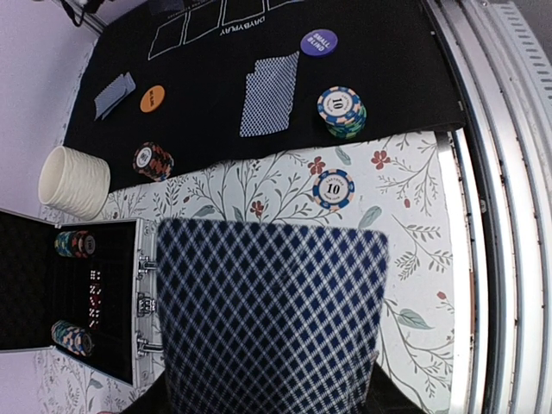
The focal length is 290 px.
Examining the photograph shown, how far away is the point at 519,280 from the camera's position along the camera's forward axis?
0.189 meters

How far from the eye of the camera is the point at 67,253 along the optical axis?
352mm

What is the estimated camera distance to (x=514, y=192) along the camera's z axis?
0.206 m

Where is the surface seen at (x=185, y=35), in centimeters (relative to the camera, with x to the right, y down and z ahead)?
(-14.9, -28.3, 42.8)

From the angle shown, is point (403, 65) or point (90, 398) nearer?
point (403, 65)

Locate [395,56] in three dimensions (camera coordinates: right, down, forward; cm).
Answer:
(13.2, -15.9, 27.3)

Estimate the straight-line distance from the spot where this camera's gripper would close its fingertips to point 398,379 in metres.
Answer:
0.187

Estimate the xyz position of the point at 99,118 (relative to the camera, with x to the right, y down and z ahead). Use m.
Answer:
(-0.322, -0.156, 0.464)

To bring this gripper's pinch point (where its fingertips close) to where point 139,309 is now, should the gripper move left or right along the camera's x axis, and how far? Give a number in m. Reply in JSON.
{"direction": "left", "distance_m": 0.151}

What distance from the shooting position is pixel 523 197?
202 millimetres

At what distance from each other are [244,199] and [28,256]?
0.349 m

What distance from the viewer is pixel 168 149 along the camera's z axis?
367mm

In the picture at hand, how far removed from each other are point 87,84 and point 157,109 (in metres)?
0.306

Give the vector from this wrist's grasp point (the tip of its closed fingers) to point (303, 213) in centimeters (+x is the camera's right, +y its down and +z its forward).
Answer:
(2.8, -4.2, 18.6)

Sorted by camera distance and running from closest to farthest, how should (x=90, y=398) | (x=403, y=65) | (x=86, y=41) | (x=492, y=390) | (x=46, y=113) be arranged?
(x=492, y=390)
(x=403, y=65)
(x=90, y=398)
(x=46, y=113)
(x=86, y=41)

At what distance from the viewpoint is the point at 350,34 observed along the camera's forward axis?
30.5 cm

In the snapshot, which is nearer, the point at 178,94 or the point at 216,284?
the point at 216,284

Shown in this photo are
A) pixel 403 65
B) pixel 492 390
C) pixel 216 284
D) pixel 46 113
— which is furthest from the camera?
pixel 46 113

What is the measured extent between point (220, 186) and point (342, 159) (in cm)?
13.6

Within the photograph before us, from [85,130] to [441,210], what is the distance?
0.584m

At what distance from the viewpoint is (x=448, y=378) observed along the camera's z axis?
19.1cm

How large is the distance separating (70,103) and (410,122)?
0.696 metres

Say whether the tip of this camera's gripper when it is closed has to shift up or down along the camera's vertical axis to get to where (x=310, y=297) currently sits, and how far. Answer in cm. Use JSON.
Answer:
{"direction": "up", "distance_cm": 3.2}

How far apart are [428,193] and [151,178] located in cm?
32.4

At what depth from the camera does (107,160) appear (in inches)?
16.49

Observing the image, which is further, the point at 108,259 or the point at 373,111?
the point at 108,259

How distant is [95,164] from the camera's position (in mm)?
381
